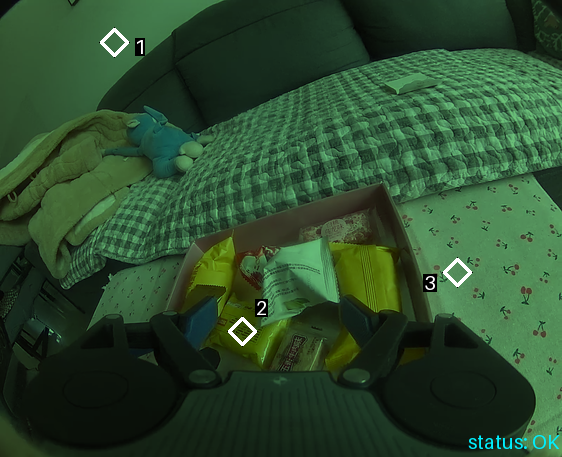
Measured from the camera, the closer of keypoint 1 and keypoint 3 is keypoint 3.
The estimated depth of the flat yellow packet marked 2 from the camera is 22.6 centimeters.
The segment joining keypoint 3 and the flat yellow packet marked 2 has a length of 20.3 centimeters.
